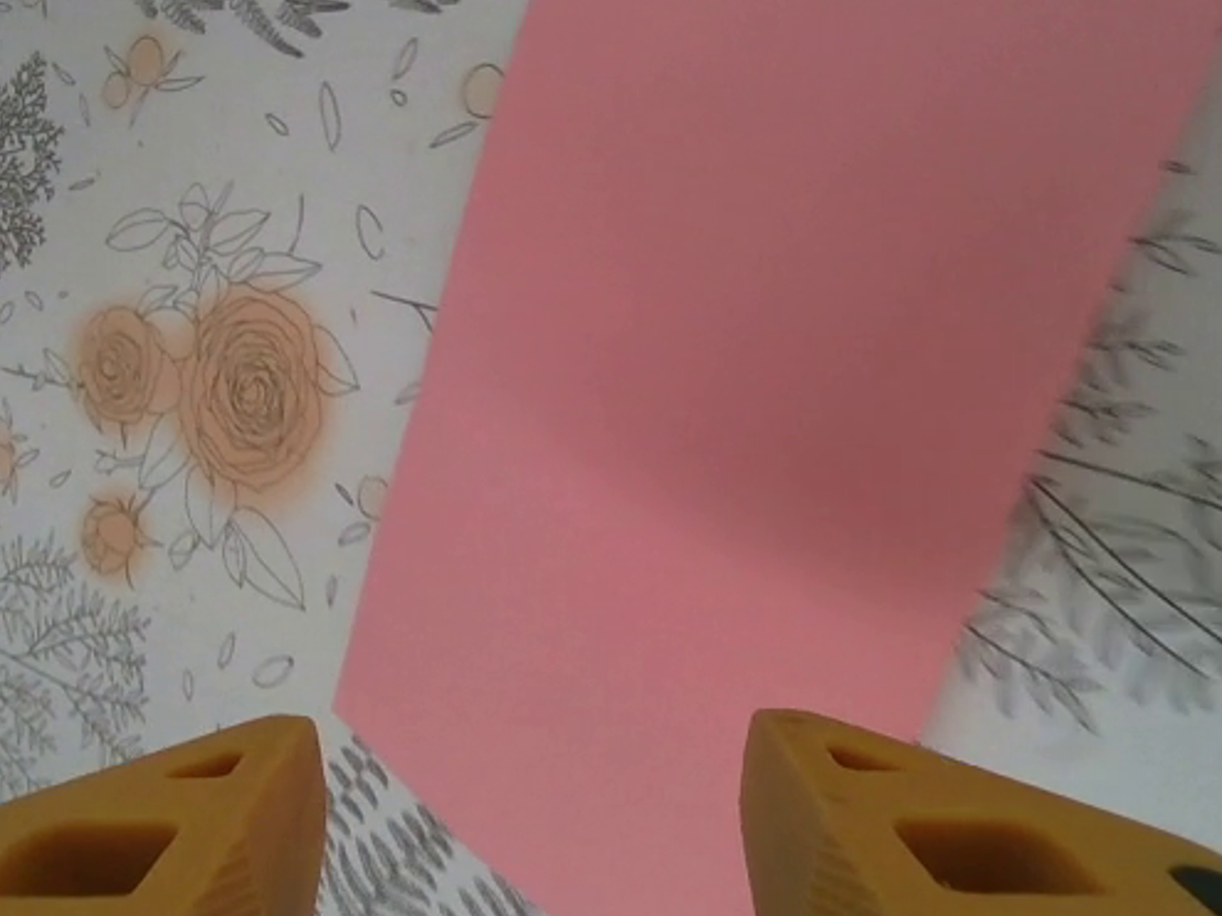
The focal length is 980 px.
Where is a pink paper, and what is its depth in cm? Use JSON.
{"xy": [852, 87], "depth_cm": 13.7}
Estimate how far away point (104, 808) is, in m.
0.07
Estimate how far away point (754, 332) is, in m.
0.15
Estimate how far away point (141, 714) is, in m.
0.22
